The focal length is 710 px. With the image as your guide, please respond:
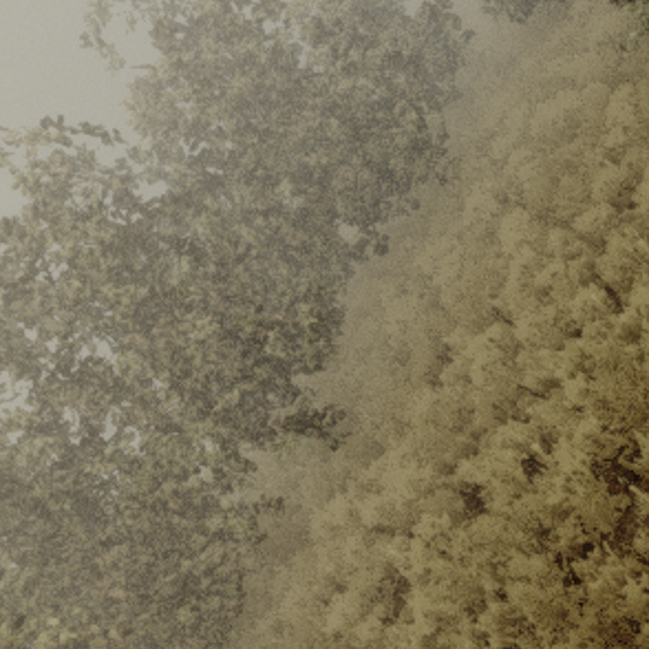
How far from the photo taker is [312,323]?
32.8ft

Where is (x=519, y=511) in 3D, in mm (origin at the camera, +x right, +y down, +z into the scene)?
(1799, 1712, 6204)

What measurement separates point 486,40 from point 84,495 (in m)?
16.1

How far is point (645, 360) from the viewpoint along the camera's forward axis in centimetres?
628

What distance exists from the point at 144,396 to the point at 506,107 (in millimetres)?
8392

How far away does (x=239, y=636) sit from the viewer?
415 inches

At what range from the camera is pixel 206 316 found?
11.2 m

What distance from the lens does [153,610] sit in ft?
33.3

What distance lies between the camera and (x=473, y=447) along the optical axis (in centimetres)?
823

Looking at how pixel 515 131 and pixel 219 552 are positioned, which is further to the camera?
pixel 515 131

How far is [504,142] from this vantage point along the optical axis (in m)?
12.8

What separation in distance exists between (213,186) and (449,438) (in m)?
6.59

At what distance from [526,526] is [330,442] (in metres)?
4.73

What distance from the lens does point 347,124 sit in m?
13.6

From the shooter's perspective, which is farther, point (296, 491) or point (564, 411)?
point (296, 491)

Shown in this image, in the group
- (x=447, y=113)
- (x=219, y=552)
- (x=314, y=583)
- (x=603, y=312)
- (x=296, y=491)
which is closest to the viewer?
(x=603, y=312)

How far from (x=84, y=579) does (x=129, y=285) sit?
447 cm

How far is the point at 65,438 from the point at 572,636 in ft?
27.7

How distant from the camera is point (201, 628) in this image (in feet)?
33.7

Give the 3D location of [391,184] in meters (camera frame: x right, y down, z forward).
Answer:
(1.47, -2.87, 14.62)

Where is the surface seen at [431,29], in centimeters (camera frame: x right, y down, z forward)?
(260, -691, 1662)

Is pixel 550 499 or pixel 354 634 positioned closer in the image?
pixel 550 499

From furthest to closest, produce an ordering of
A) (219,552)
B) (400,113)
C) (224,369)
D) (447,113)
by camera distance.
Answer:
(447,113)
(400,113)
(224,369)
(219,552)
